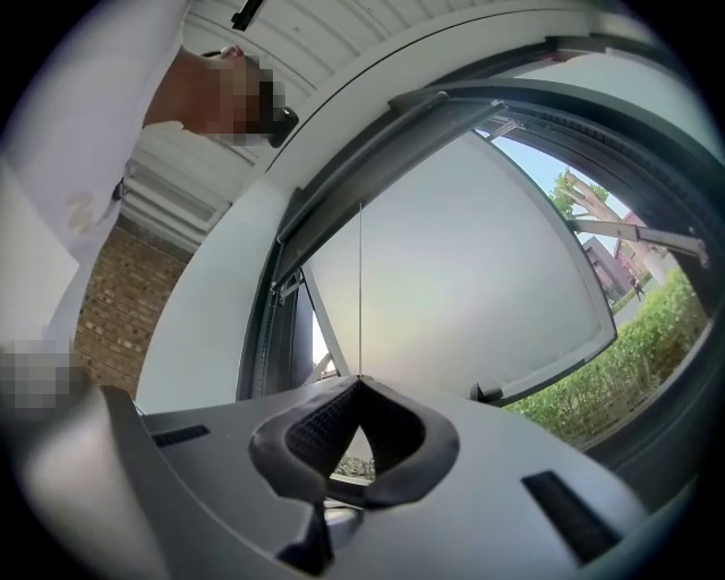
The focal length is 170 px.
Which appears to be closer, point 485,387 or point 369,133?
point 485,387

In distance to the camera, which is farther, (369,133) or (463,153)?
(369,133)

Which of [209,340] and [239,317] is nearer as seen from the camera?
[209,340]

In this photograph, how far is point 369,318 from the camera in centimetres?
55.4

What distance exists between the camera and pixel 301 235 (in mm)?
633

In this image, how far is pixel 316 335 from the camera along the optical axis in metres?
0.625

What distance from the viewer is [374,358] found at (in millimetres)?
532

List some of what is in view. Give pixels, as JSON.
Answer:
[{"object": "cord", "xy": [360, 295]}]

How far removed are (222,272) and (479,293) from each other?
0.771 meters

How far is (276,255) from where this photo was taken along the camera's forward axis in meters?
0.653

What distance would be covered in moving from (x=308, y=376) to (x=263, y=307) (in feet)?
0.866

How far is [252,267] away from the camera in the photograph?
1.918ft

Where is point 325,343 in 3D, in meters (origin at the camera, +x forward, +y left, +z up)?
(0.594, 0.130, -0.188)

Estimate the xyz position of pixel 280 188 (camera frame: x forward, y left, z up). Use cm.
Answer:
(103.1, 57.3, 72.5)

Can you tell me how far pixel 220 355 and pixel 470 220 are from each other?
0.767 metres

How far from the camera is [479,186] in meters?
0.381

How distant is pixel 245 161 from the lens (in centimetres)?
109.8

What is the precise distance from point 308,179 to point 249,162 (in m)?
0.635
